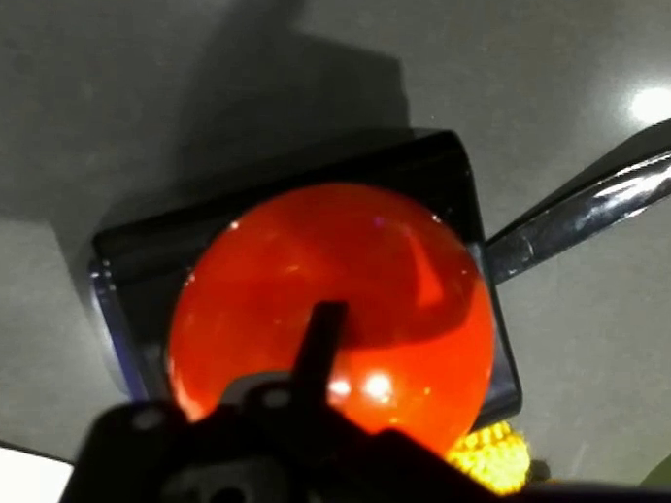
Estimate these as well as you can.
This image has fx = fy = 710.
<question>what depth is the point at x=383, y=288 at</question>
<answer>17.5 centimetres</answer>
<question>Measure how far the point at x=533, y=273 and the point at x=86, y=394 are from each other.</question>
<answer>18.6 centimetres</answer>
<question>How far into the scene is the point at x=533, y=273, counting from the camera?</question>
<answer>30.6 centimetres</answer>
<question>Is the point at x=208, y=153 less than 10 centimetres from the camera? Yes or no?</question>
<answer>No</answer>
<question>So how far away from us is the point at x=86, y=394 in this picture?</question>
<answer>27.6 centimetres</answer>
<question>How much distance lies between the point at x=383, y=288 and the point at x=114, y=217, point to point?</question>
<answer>13.1 centimetres</answer>
